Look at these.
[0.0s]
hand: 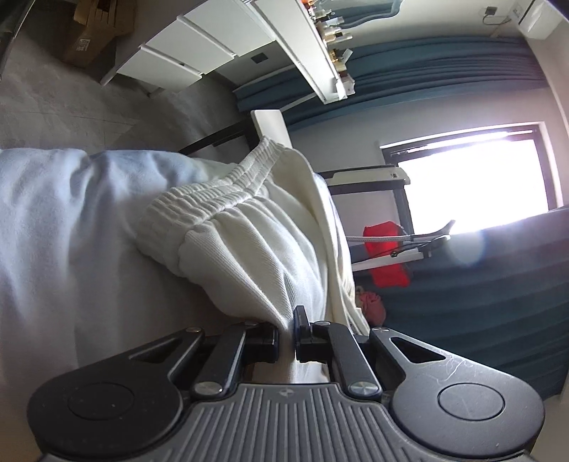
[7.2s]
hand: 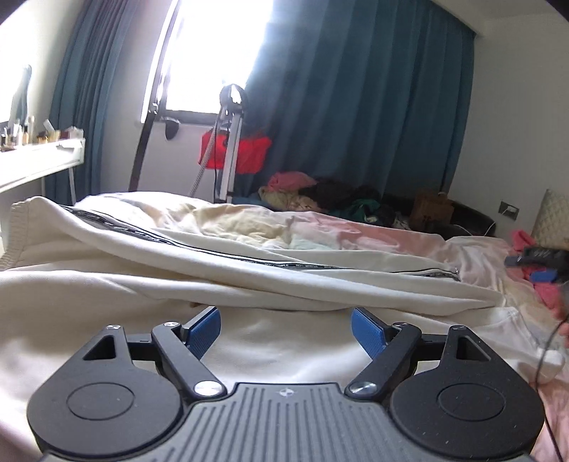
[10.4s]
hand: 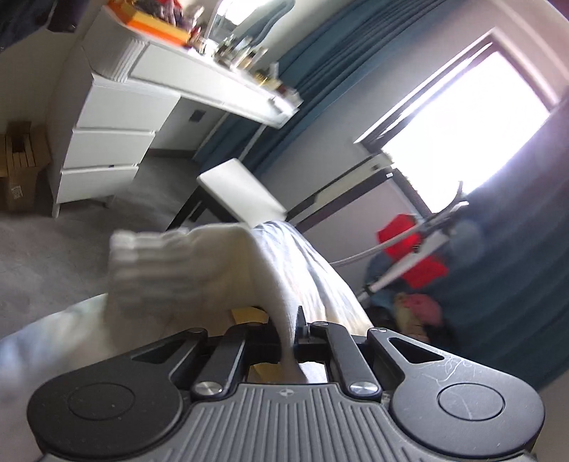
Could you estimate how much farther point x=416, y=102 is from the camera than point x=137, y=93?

Estimated 0.74 m.

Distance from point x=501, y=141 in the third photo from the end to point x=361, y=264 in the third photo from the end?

Best guess: 1.59 m.

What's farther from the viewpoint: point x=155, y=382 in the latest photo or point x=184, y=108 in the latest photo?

Point x=184, y=108 in the latest photo is further away.

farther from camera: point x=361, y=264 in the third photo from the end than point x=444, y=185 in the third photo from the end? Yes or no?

No.

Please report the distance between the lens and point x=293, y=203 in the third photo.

Point x=293, y=203 in the third photo sits about 1.85 m away.

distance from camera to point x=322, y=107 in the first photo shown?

1.70 m from the camera.

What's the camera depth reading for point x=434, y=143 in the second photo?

About 1.73 m.

